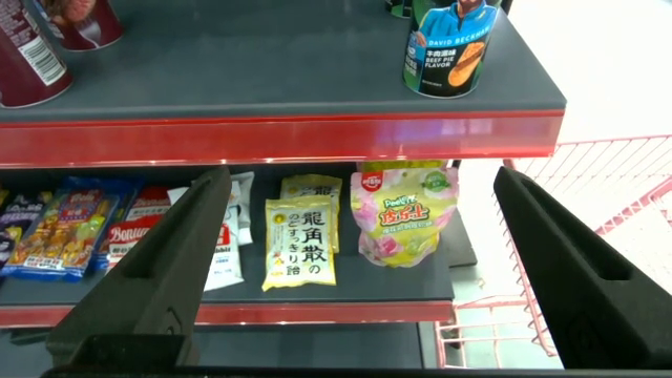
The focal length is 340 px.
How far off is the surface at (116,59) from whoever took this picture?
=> roughly 36.0 cm
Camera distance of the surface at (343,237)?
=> roughly 75.7 cm
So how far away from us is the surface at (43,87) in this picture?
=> roughly 30.3 cm
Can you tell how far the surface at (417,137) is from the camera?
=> roughly 30.2 cm
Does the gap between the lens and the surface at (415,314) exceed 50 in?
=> nope
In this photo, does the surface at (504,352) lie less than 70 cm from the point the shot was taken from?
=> nope
